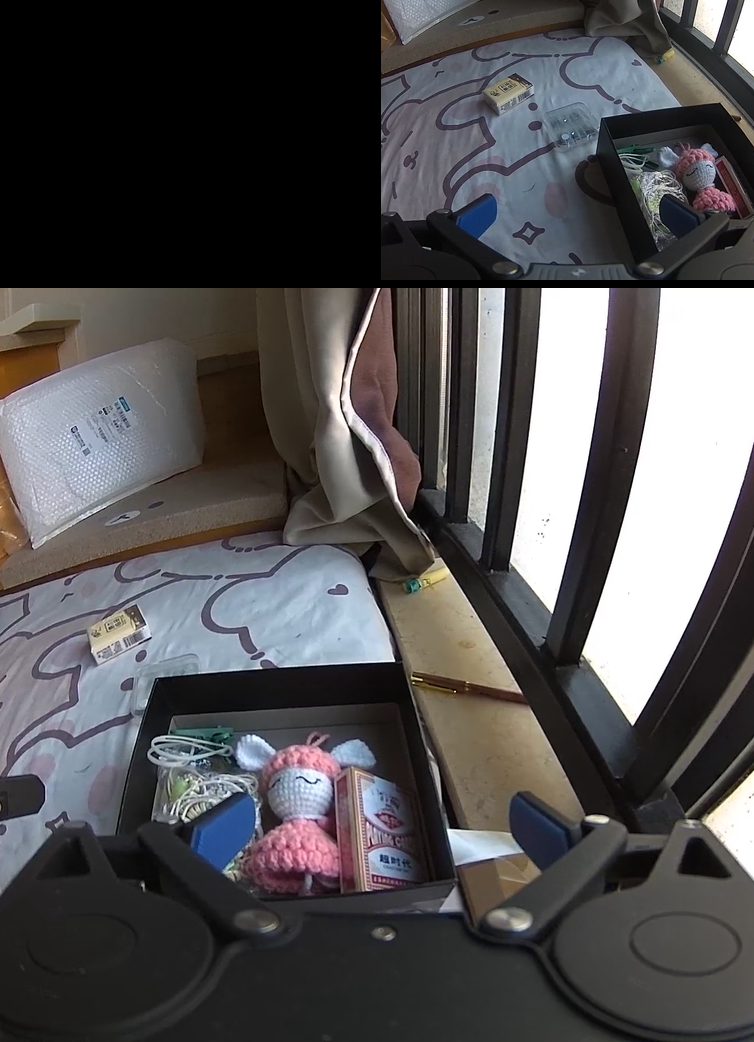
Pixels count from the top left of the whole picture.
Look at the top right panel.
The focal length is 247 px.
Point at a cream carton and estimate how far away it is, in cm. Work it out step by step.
Position in the image: (508, 93)
Edge pixels: (488, 105), (527, 80)
Size in the image = sqrt((527 - 488)^2 + (105 - 80)^2) = 46 px
Actual size: about 7.8 cm
Depth = focal length * actual size / size in the image = 247 * 7.8 / 46 = 41.9 cm
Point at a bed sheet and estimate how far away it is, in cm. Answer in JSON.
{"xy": [430, 149], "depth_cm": 34.8}
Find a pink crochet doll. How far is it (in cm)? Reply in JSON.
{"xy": [701, 178], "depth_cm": 26.9}
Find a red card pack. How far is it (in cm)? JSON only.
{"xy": [734, 182], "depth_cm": 26.0}
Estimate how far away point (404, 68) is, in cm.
49.6
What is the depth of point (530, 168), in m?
0.326
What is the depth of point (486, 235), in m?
0.265
